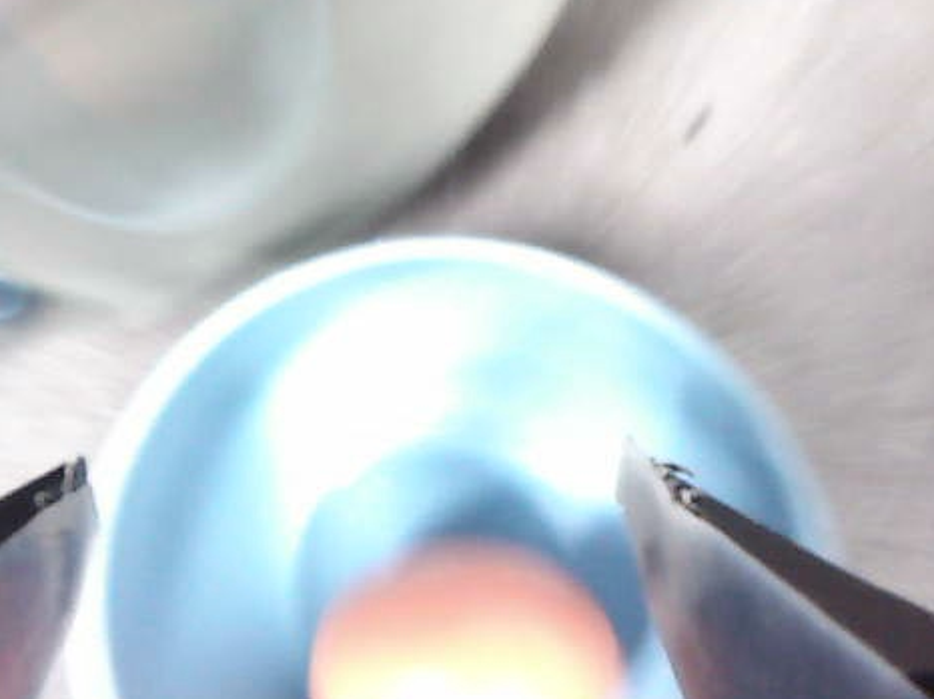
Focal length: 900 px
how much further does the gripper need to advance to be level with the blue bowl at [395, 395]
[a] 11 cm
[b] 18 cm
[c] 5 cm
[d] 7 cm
c

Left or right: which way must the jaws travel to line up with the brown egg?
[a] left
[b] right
b

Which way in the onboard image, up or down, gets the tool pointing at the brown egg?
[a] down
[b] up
a

